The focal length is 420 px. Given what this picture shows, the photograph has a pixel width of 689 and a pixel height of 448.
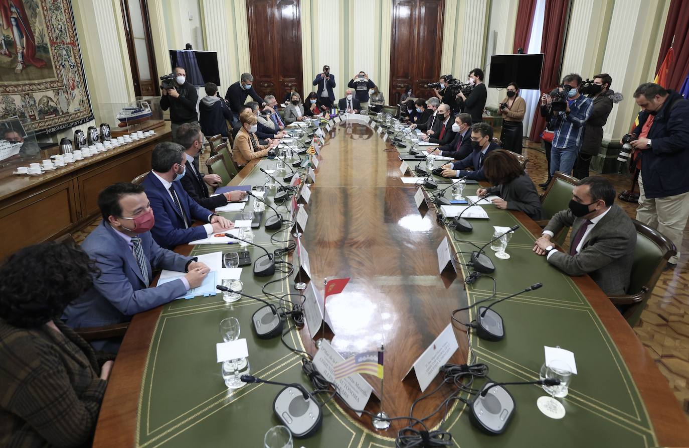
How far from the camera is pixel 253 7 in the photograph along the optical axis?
10.3 meters

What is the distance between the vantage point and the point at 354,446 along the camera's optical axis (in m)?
1.09

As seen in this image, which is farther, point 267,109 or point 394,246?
point 267,109

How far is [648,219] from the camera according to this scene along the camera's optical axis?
367cm

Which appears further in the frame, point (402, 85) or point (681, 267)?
point (402, 85)

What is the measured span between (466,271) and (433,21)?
1027 cm

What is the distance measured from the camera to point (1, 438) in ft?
3.73

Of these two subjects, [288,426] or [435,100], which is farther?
[435,100]

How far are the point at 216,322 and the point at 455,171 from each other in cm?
261

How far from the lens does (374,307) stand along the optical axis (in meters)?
1.69

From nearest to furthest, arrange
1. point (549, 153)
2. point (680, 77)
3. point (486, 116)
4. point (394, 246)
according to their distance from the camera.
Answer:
point (394, 246) < point (680, 77) < point (549, 153) < point (486, 116)

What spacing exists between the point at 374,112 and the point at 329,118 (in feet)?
5.93

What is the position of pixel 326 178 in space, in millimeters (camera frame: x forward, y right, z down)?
(3650, -155, -400)

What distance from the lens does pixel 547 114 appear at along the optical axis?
16.8ft

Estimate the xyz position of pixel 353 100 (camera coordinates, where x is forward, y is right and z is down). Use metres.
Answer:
(9.04, 0.20, -2.67)

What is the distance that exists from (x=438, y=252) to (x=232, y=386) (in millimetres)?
1215

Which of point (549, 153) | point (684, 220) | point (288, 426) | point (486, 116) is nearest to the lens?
point (288, 426)

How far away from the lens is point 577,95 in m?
4.66

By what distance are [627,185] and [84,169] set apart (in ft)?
21.2

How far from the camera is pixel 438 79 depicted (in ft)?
36.1

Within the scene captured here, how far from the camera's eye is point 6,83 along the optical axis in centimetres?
438

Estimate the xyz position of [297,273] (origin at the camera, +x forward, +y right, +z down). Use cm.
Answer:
(189, -21, 23)

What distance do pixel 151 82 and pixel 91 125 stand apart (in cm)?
310
